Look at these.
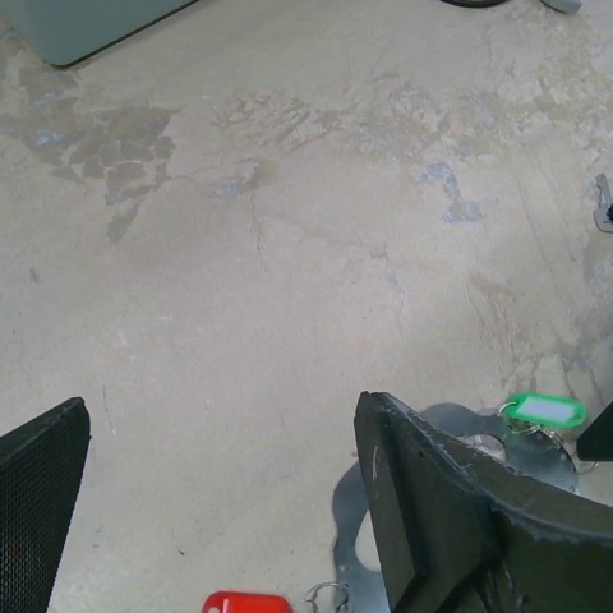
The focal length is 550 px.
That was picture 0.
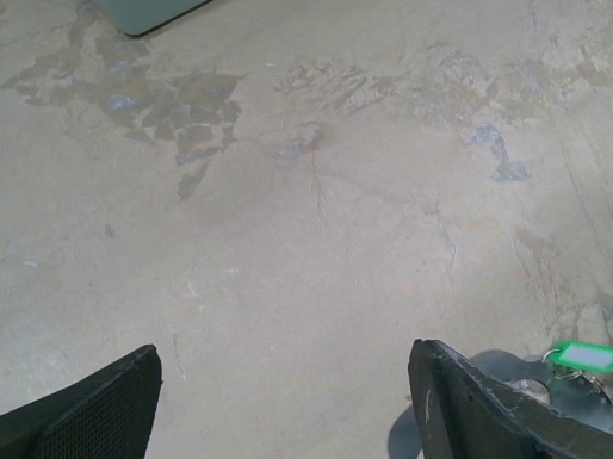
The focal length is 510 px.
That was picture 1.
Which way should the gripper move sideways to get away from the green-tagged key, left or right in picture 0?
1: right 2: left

2

